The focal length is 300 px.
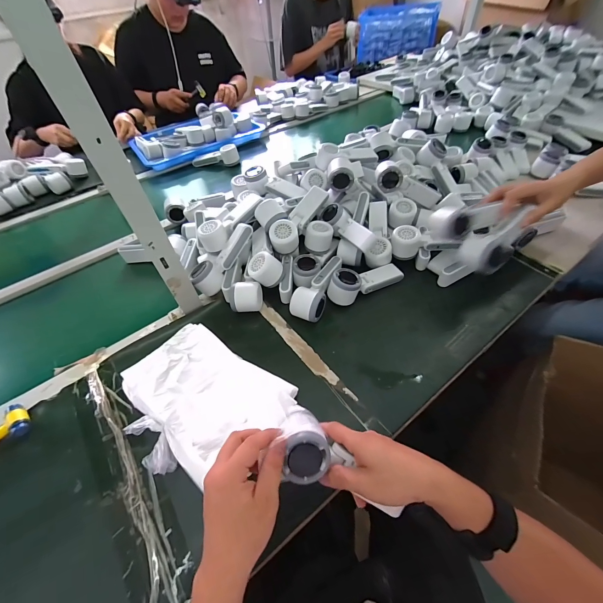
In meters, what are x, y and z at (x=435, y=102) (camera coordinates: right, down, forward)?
(0.525, -0.779, 1.158)

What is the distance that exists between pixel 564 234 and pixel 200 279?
2.583ft

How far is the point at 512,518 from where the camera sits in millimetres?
297

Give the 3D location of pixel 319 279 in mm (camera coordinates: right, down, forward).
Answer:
(36, -43, 586)

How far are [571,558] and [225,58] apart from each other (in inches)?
79.96

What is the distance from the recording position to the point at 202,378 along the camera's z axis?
44.7 cm

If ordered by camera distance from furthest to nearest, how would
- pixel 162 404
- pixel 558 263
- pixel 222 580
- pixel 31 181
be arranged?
pixel 31 181 → pixel 558 263 → pixel 162 404 → pixel 222 580

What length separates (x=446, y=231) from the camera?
1.729 feet

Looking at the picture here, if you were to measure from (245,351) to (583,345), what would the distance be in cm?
79.6

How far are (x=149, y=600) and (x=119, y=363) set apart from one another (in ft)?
1.102

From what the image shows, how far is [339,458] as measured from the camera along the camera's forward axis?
353mm

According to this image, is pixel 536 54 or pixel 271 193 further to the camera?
pixel 536 54

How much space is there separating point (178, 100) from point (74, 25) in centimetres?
131.1

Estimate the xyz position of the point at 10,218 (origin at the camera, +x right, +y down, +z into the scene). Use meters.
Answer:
(-0.908, -0.260, 0.923)

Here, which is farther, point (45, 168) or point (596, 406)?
point (45, 168)

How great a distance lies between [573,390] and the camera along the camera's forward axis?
32.95 inches

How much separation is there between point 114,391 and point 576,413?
119.7 cm

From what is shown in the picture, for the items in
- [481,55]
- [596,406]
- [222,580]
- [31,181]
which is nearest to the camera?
[222,580]

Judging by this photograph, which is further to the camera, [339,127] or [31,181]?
[339,127]

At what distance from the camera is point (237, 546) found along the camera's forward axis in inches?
10.03

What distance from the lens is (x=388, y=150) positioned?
0.794 m

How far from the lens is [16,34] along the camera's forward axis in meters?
0.276

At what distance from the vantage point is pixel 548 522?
49.7 centimetres
